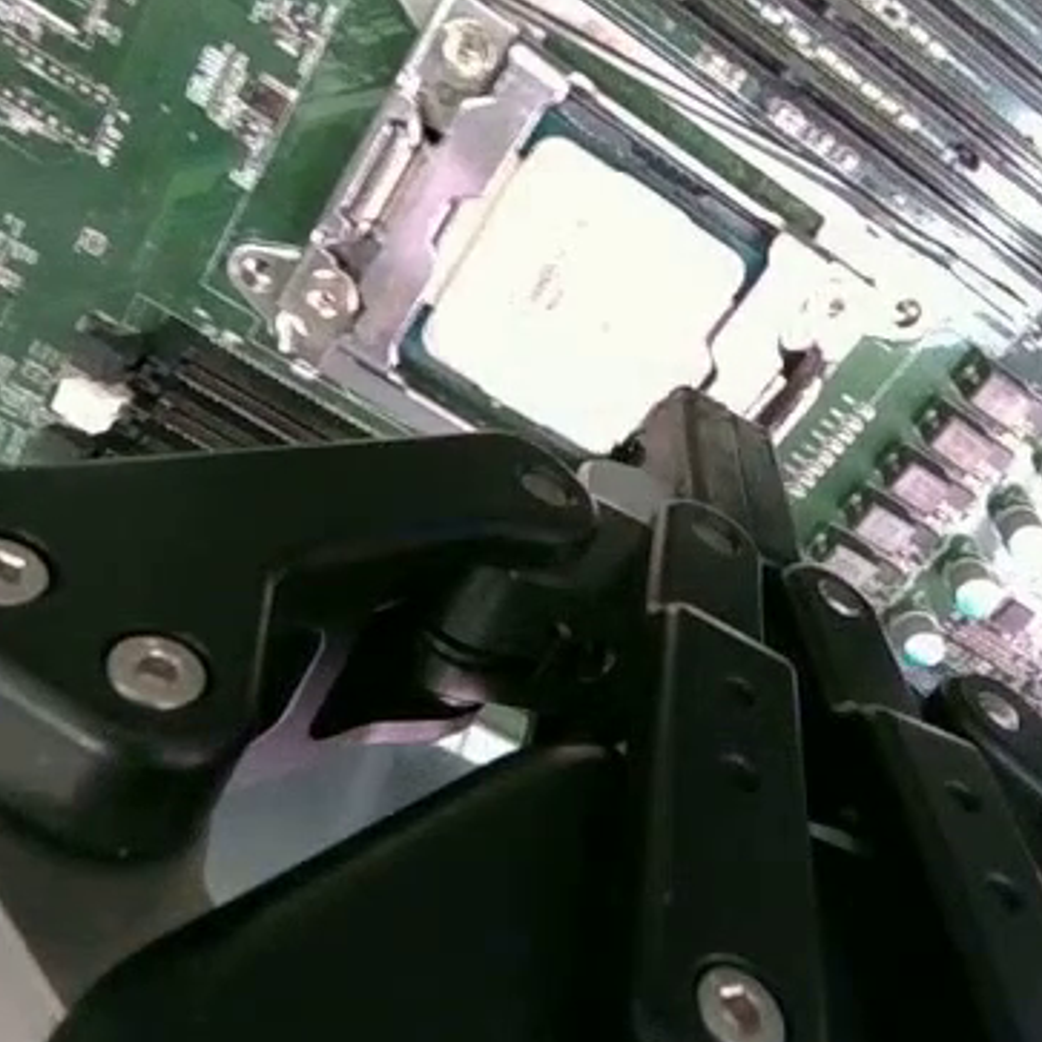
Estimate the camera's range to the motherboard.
That's 17.6 cm.
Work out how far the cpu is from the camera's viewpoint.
18.4 cm.
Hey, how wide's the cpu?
That'd be about 4.2 cm.
